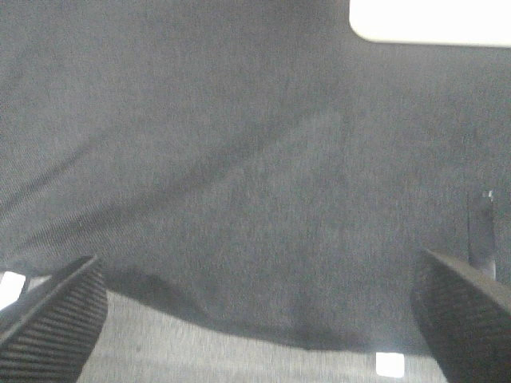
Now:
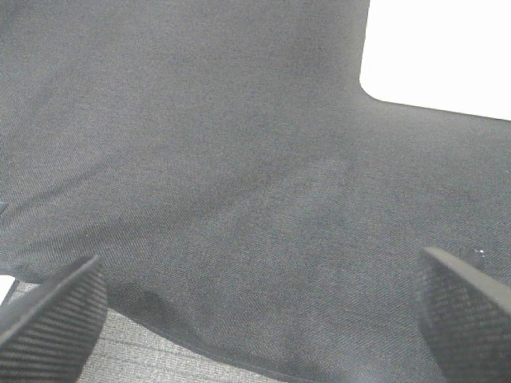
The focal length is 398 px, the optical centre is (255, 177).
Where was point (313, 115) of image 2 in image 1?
[302, 65]
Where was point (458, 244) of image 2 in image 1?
[465, 189]
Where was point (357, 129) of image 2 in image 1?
[350, 76]
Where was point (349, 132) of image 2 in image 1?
[342, 80]
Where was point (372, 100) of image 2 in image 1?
[364, 42]
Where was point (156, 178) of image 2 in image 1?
[144, 155]
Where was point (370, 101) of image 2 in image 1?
[361, 43]
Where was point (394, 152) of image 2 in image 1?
[392, 97]
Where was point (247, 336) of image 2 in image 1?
[255, 308]
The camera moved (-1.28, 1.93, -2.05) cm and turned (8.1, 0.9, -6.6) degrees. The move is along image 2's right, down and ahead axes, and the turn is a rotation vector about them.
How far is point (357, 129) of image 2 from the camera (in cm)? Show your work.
Same point in image 1: (350, 76)
Lens distortion: small
Corrected for the turn = (350, 76) rotated by (-8.1, -0.9, 6.6) degrees = (349, 145)
Disparity in y = 145 - 129 = 16 px
Pixels from centre = 145 - 177 = -32 px
Depth = (focal length · move down - pixels from centre · move ahead) / disparity = (398 · 1.93 - (-32) · (-2.05)) / 16 = (768.14 - 65.6) / 16 = 702.54 / 16 = 43.9 cm
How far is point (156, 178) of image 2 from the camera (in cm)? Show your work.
Same point in image 1: (144, 155)
Lens distortion: small
Corrected for the turn = (144, 155) rotated by (-8.1, -0.9, 6.6) degrees = (137, 198)
Disparity in y = 198 - 178 = 20 px
Pixels from centre = 198 - 177 = 21 px
Depth = (focal length · move down - pixels from centre · move ahead) / disparity = (398 · 1.93 - 21 · (-2.05)) / 20 = (768.14 - (-43.05)) / 20 = 811.19 / 20 = 40.6 cm
